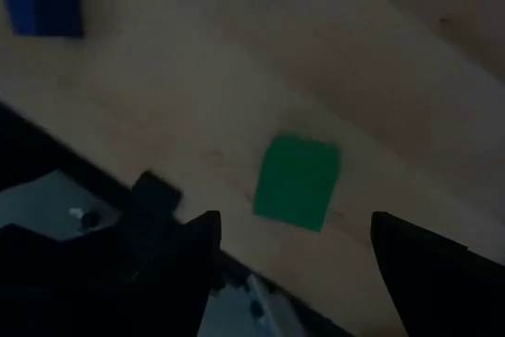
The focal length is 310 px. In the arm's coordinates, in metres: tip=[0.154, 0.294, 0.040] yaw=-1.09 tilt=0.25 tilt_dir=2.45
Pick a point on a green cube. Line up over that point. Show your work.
Green cube: at (300, 164)
Going straight down, the gripper lands at: (302, 207)
Offset right in the image ~ -0.002 m
Offset up in the image ~ 0.017 m
Image right, in the arm's axes = (cos(yaw), sin(yaw)) = (cos(-1.09), sin(-1.09)) = (0.462, -0.887)
Image up, in the arm's axes = (-sin(yaw), cos(yaw)) = (0.887, 0.462)
Move = offset right * image right + offset up * image up = -0.002 * (0.462, -0.887) + 0.017 * (0.887, 0.462) = (0.014, 0.010) m
Target = tip + move = (0.154, 0.294) + (0.014, 0.010) = (0.168, 0.304) m
Length of the move = sqrt(0.014**2 + 0.010**2) = 0.017 m
Lined up before the move (within 0.02 m)? 0.017 < 0.02, so yes
